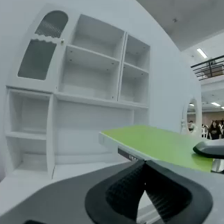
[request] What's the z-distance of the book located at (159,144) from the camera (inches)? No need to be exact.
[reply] About 8 in.
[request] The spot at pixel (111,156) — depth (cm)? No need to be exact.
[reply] About 94 cm.
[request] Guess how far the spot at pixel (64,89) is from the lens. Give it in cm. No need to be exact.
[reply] About 84 cm.
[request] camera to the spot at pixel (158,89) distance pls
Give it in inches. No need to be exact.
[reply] About 48 in.
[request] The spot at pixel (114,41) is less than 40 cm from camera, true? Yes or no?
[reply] No.
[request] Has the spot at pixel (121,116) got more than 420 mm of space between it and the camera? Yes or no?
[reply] Yes.
